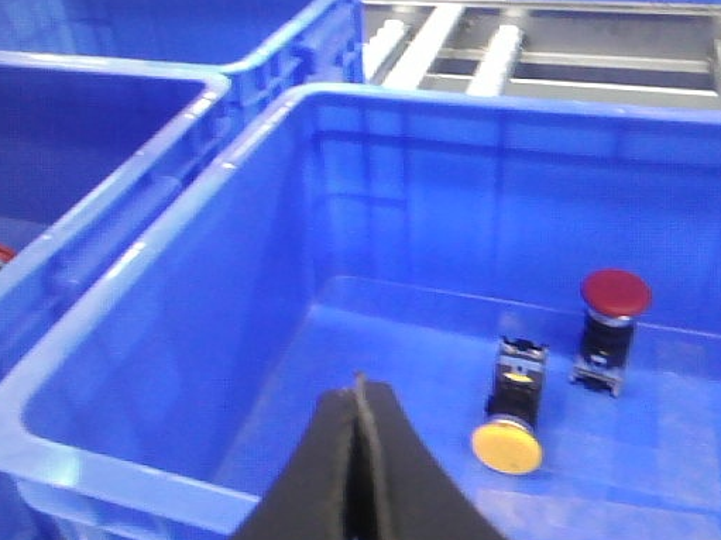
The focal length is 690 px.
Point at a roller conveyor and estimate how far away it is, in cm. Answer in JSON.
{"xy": [574, 54], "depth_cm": 105.3}
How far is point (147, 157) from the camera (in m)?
0.40
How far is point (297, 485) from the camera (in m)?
0.08
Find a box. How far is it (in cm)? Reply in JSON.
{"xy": [137, 470], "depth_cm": 22.5}
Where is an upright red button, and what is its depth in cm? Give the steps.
Position in the image: (615, 296)
Edge pixels: (582, 293), (651, 293)
Size in the image = 651 - 582 = 69 px
Real size ≈ 3.9 cm
Depth = focal length * real size / size in the image = 690 * 3.9 / 69 = 39.0 cm
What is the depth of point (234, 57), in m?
0.84
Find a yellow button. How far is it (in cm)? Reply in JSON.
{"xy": [508, 447], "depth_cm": 39.5}
